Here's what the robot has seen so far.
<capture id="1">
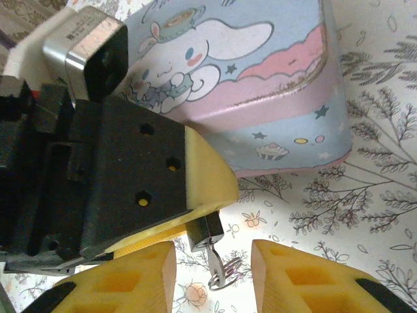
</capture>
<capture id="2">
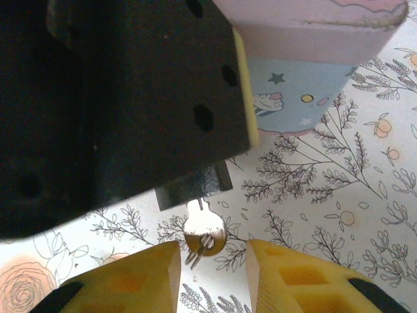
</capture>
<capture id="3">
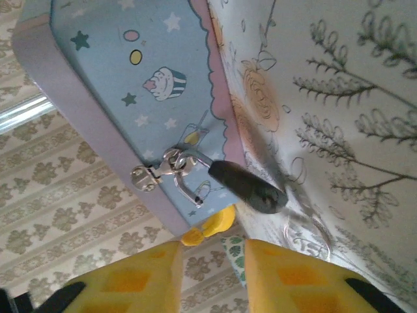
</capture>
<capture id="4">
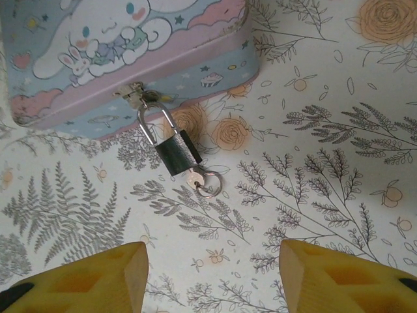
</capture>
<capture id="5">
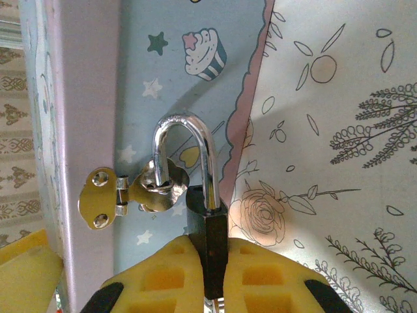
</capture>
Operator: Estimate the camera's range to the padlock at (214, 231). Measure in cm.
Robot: Approx. 8.1 centimetres.
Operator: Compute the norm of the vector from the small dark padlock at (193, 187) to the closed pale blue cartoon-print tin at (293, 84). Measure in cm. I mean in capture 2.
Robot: Approx. 5.8 centimetres.
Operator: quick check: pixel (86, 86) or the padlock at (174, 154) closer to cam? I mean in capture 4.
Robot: Pixel (86, 86).
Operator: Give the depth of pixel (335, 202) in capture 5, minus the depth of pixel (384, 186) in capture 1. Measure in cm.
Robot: -5.8 centimetres.
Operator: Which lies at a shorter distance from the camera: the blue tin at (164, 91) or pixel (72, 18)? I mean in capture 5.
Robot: Pixel (72, 18).
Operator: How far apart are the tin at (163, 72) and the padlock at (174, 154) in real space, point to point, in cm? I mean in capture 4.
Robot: Approx. 6.2 centimetres.
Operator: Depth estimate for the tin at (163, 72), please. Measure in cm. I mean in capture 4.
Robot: Approx. 15.5 centimetres.
